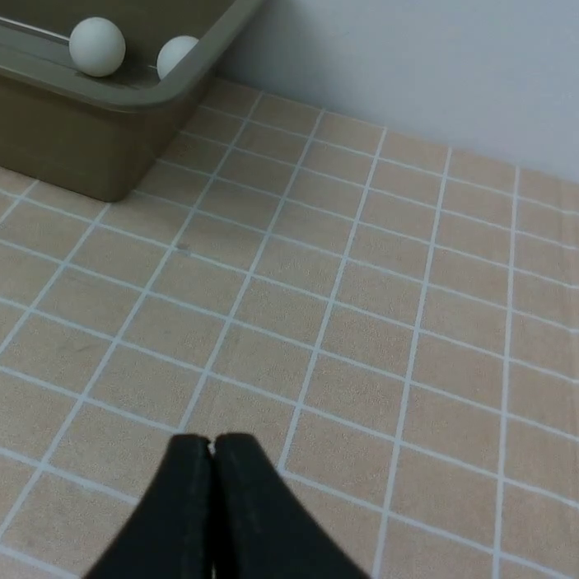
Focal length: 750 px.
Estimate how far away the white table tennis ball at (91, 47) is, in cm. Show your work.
True size ≈ 4.0 cm
Opposite edges: (69, 47), (125, 47)
Apparent size = 125 - 69 = 56 px
Distance from the camera = focal length × true size / apparent size = 750 × 4.0 / 56 = 53.6 cm
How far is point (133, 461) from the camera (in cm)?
32.6
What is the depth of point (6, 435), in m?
0.33
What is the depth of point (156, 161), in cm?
47.6
